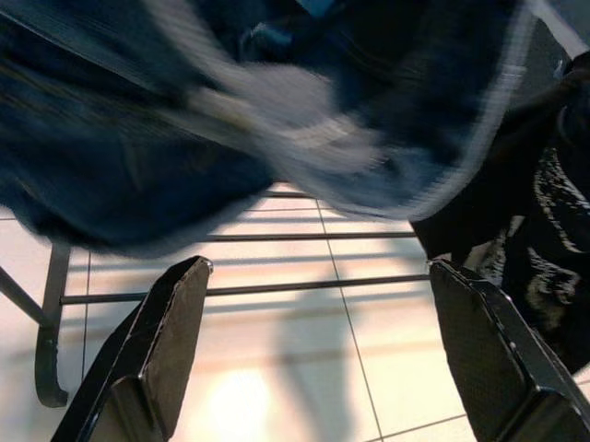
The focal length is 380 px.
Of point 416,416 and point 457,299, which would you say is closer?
point 457,299

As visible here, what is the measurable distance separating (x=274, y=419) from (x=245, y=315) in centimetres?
21.0

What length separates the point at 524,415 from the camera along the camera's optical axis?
0.067 meters

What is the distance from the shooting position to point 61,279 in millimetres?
732

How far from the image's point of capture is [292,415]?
2.412 feet

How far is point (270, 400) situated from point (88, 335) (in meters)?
0.372

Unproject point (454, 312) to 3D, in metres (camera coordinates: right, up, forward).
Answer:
(0.039, -0.024, 0.094)

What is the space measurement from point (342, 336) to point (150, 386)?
81.5 cm

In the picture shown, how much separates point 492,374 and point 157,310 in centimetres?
7.1

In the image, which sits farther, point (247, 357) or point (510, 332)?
point (247, 357)

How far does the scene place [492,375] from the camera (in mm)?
76

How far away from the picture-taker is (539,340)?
7.5 cm

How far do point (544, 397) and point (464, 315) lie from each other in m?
0.026

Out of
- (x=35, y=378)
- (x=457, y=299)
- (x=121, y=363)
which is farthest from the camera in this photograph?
(x=35, y=378)

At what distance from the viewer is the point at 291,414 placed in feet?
2.413

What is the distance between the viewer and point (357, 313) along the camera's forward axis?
34.40 inches

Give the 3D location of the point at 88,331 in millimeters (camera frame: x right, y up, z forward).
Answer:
(-399, -213, 707)

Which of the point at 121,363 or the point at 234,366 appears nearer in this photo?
the point at 121,363

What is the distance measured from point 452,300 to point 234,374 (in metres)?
0.725

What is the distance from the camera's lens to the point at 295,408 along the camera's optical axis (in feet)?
2.437

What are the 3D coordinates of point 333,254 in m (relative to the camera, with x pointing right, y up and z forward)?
(0.087, -0.087, 0.939)

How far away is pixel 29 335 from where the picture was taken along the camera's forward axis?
2.226 feet

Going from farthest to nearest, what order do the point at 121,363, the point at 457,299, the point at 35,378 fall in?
the point at 35,378
the point at 457,299
the point at 121,363
